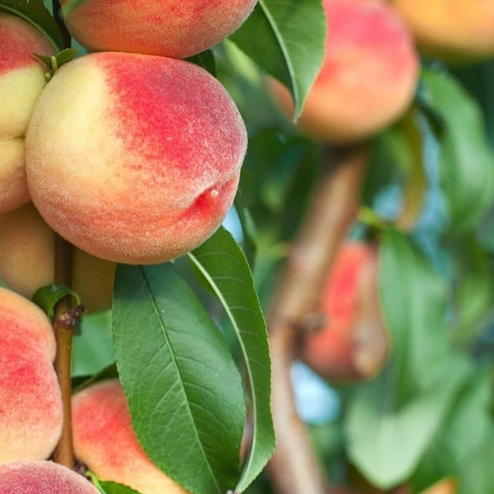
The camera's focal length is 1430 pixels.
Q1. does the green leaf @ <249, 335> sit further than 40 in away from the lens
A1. No

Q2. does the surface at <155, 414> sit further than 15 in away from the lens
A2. Yes

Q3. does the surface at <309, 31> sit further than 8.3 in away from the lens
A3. Yes

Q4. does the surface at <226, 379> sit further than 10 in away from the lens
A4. Yes

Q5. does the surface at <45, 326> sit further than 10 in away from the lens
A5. Yes

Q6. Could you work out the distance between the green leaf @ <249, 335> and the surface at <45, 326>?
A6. 2.9 in

